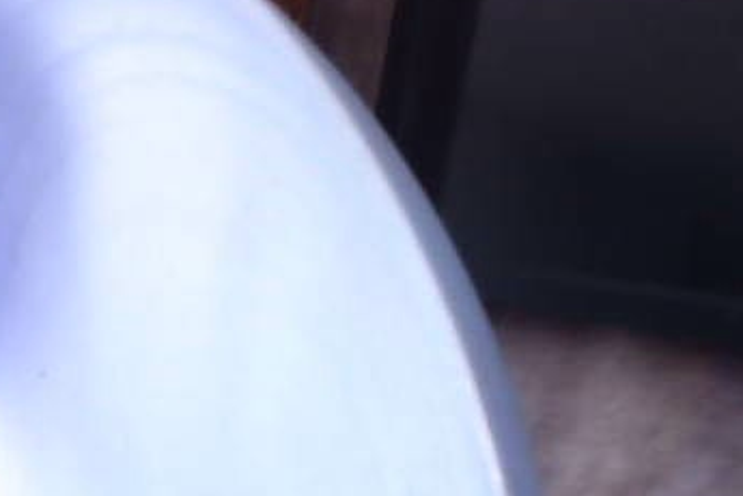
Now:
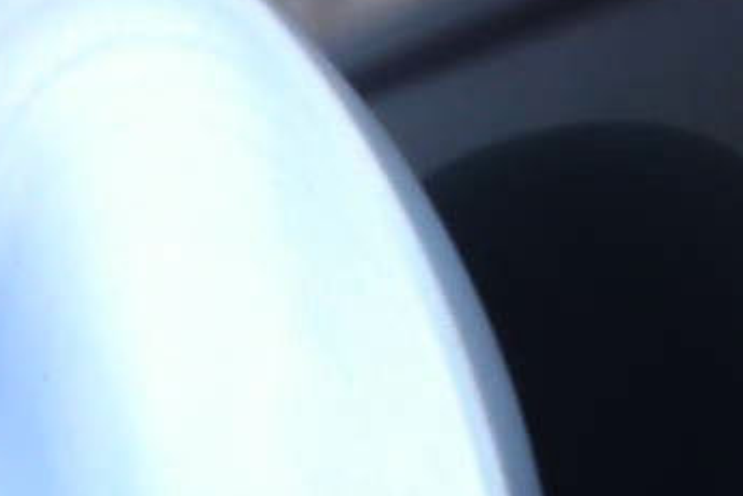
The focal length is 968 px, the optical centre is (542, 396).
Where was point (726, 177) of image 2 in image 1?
out of view
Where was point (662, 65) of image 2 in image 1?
out of view
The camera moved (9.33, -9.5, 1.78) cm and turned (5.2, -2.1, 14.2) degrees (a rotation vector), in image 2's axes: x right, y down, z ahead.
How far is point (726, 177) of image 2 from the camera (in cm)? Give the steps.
In image 1: out of view, so can't triangulate
Depth ≈ 14.0 cm
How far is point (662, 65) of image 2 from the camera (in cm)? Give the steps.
In image 1: out of view, so can't triangulate
Depth ≈ 14.7 cm
